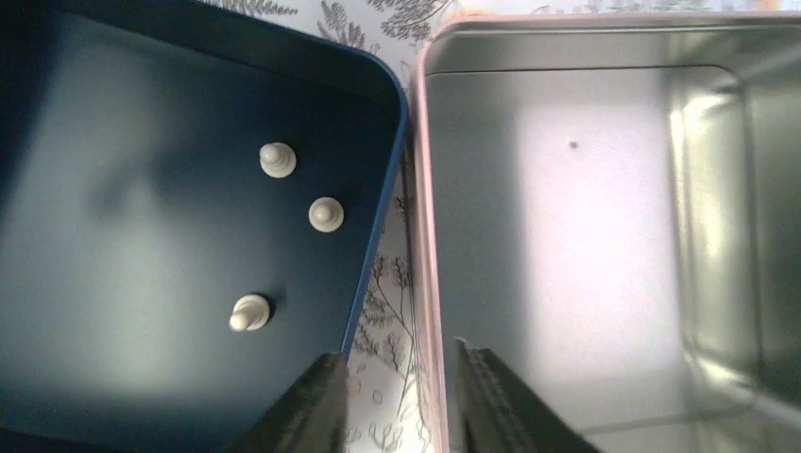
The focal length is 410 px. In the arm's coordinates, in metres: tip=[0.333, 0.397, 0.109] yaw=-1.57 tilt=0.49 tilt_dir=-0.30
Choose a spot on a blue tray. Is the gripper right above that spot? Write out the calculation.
Blue tray: pixel (154, 230)
Going straight down, the gripper lands at: (381, 305)
Gap right in the image ≈ -0.102 m
Gap up in the image ≈ 0.036 m
Image right, in the arm's axes = (cos(yaw), sin(yaw)) = (cos(-1.57), sin(-1.57)) = (0.001, -1.000)
Image up, in the arm's axes = (-sin(yaw), cos(yaw)) = (1.000, 0.001)
Move = gap right * image right + gap up * image up = -0.102 * (0.001, -1.000) + 0.036 * (1.000, 0.001) = (0.036, 0.102) m
Goal = tip + move = (0.333, 0.397) + (0.036, 0.102) = (0.369, 0.499) m
Distance to move = sqrt(0.036^2 + 0.102^2) = 0.108 m
Lined up (within 0.02 m)? 0.108 >= 0.02, so no
